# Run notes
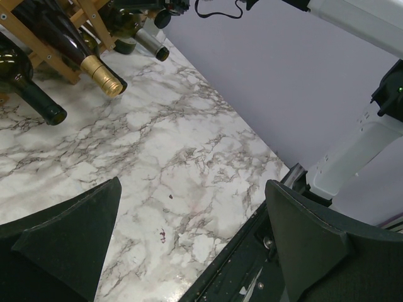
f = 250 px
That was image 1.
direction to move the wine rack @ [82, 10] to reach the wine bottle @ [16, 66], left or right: left
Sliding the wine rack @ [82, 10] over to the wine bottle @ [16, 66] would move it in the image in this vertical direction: down.
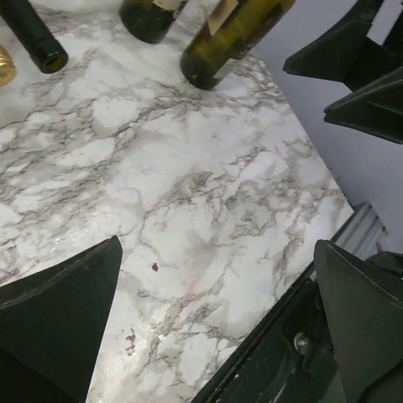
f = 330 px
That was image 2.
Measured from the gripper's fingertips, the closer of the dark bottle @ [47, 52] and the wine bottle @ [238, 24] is the dark bottle.
